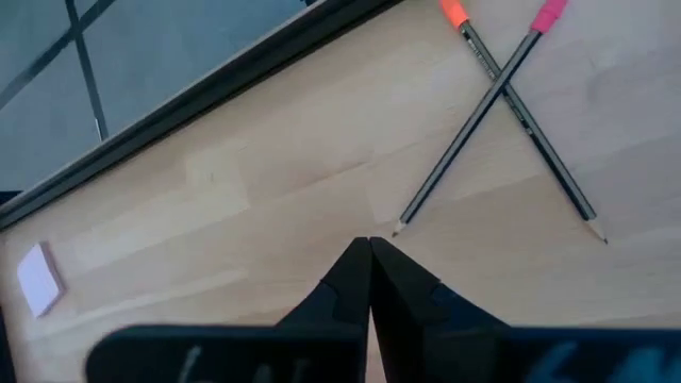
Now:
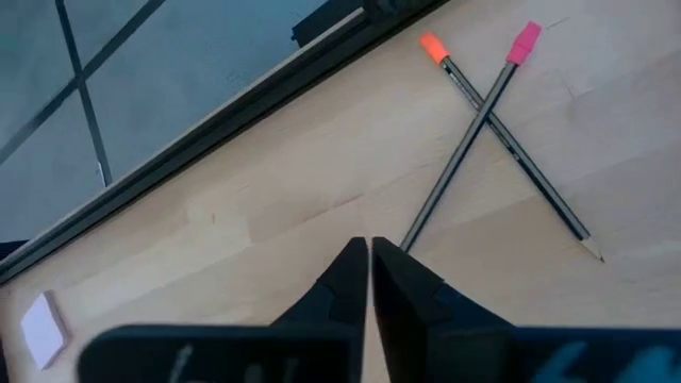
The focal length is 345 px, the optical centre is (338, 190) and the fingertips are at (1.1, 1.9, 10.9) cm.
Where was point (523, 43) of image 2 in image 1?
[551, 9]
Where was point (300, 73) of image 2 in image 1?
[306, 33]
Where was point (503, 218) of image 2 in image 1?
[509, 194]
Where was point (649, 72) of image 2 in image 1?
out of view
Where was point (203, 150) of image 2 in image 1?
[204, 108]
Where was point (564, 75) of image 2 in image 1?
[589, 47]
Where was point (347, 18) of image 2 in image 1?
out of view
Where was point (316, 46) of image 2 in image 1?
[323, 5]
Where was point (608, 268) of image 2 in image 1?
[610, 250]
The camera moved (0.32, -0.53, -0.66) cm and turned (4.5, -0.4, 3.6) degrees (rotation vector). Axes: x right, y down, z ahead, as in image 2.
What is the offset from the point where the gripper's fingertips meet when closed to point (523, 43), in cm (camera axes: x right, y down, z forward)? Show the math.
In image 1: (551, 9)
Lens distortion: small
With the camera's turn undone = (551, 9) rotated by (-4.5, 0.4, -3.6) degrees = (536, 29)
Shift in y = 29 - 43 = -14 px
Pixels from centre = 29 - 190 = -161 px
Depth = (focal length * move down - pixels from centre * move ahead) / shift = (345 * (-0.53) - (-161) * (-0.66)) / (-14) = (-182.85 - 106.26) / (-14) = -289.11 / (-14) = 20.7 cm
Right of the camera: about 11.3 cm
Down from the camera: about -8.9 cm
From the fingertips = (right, down, depth) - fingertips = (11.3, -8.9, 20.7) - (1.1, 1.9, 10.9) = (10.2, -10.8, 9.8) cm
Would closing now pinch that exact spot? no
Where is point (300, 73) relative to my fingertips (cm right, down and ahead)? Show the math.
In image 1: (306, 33)
Lens distortion: small
With the camera's turn undone = (306, 33) rotated by (-4.5, 0.4, -3.6) degrees = (301, 67)
Shift in y = 67 - 73 = -6 px, too small to triangulate
Estimated depth: about 27.9 cm
Right of the camera = (x - centre x) * depth / focal length = (300 - 338) * 27.9 / 345 = -3.1 cm
Down from the camera = (y - centre y) * depth / focal length = (73 - 190) * 27.9 / 345 = -9.5 cm
From the fingertips = (right, down, depth) - fingertips = (-3.1, -9.5, 27.9) - (1.1, 1.9, 10.9) = (-4.2, -11.4, 17.0) cm
Would closing now pinch that exact spot? no
